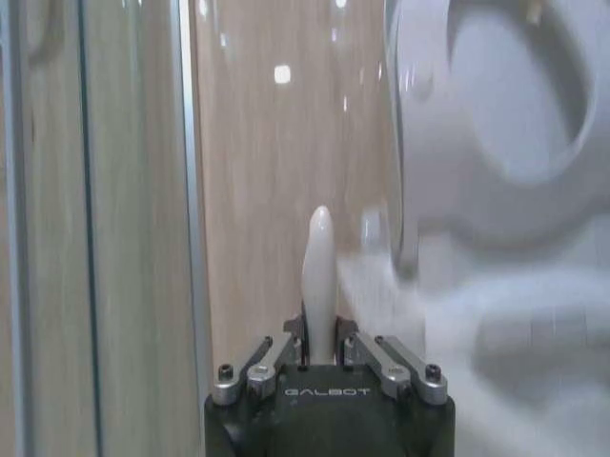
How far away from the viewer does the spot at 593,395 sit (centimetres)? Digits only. 37.3
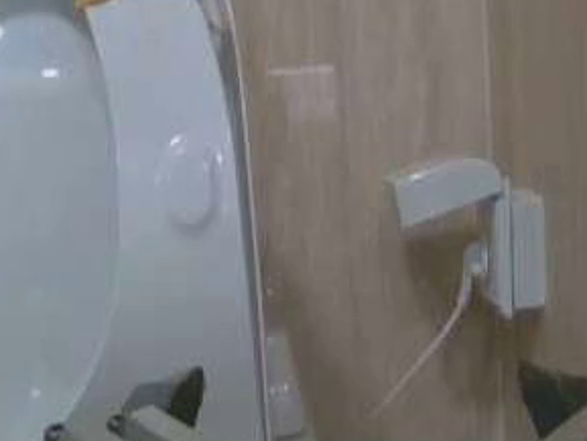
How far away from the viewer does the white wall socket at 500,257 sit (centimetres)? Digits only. 67.1
